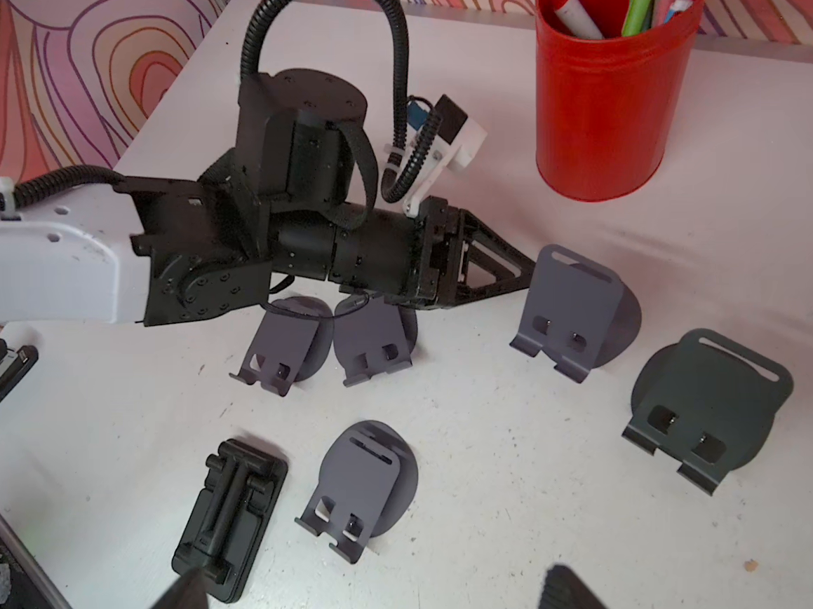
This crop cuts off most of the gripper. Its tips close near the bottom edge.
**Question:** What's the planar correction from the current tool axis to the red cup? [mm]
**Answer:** 157mm right / 80mm up

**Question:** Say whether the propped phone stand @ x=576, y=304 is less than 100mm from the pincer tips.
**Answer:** Nope

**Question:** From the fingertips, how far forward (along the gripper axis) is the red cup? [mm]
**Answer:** 291mm

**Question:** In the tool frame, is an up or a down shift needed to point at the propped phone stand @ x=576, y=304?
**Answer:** Down

